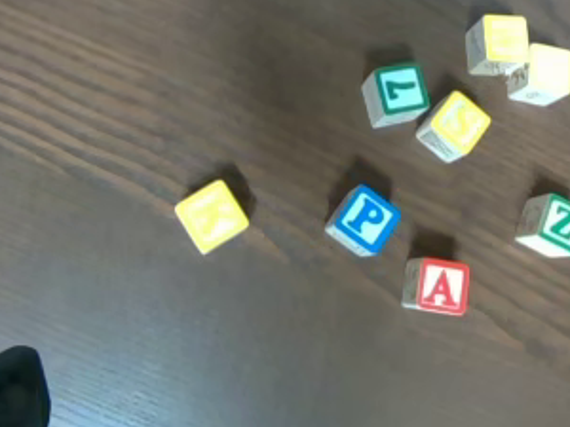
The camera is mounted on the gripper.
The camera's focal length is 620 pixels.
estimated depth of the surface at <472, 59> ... 39.4 centimetres
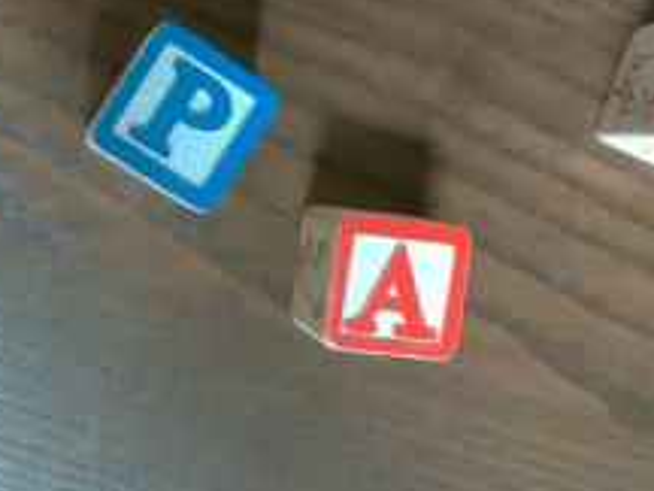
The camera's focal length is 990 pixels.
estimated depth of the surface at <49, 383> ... 22.8 centimetres
